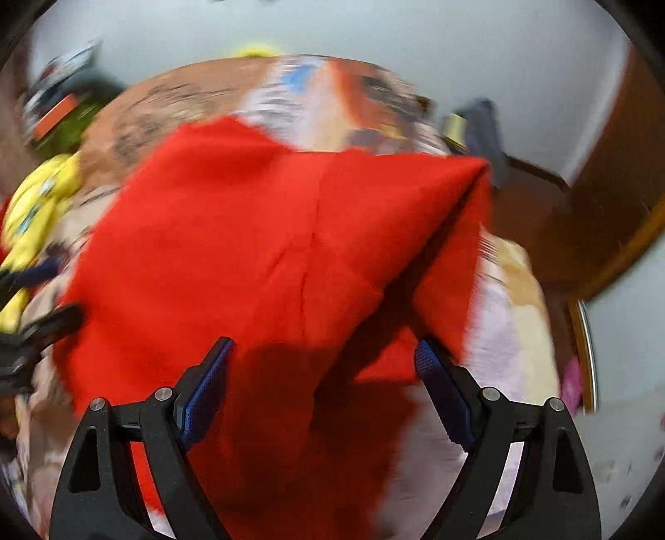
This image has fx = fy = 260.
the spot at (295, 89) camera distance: 33.4 cm
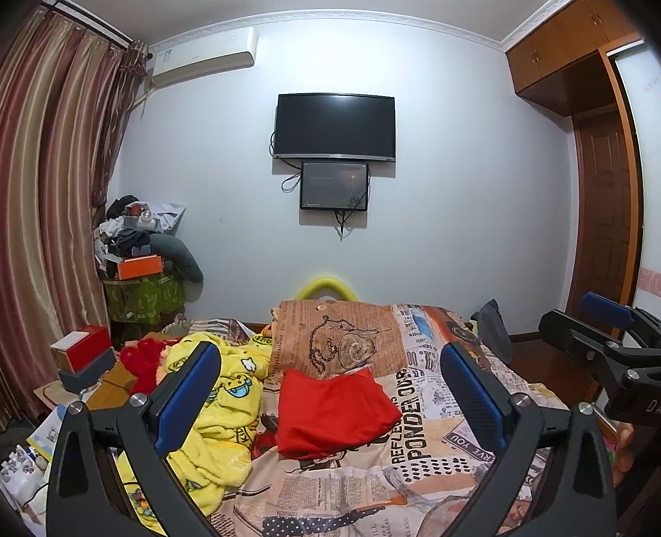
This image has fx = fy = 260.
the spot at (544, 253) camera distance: 159.1 cm
